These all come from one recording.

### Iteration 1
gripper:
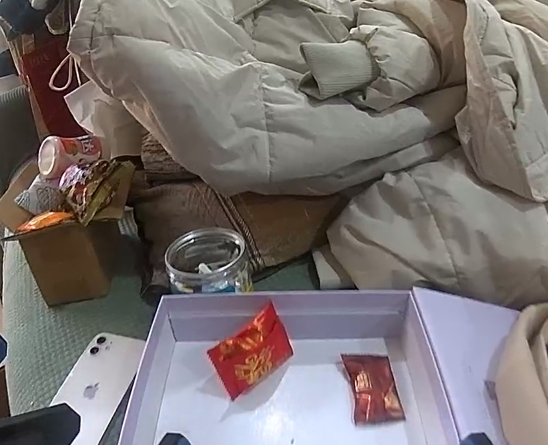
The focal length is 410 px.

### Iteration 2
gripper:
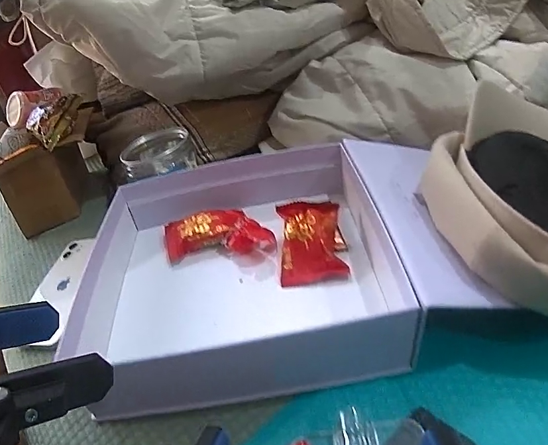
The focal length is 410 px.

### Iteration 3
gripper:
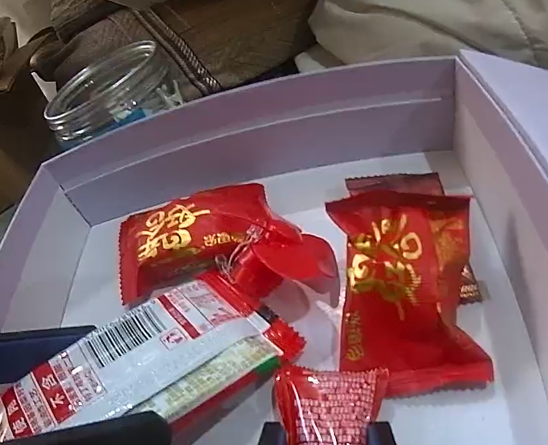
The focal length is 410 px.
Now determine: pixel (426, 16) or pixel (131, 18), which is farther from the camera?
pixel (131, 18)
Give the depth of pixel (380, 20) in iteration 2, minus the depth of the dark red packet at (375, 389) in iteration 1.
4.4 inches
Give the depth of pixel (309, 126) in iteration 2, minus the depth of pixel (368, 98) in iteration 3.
10.0 inches
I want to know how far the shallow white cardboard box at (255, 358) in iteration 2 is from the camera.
8.5 inches
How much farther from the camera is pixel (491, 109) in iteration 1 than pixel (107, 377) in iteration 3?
8.8 inches
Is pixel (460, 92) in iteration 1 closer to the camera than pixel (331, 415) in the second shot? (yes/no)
no
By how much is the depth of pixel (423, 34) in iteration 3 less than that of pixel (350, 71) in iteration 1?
6.6 inches
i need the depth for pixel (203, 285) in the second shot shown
13.0 inches
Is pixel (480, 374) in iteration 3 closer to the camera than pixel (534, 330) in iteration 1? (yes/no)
yes
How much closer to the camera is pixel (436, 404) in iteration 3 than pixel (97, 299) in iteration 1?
12.8 inches
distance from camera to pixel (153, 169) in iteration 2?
15.4 inches
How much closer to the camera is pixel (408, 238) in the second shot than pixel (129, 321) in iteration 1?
6.0 inches
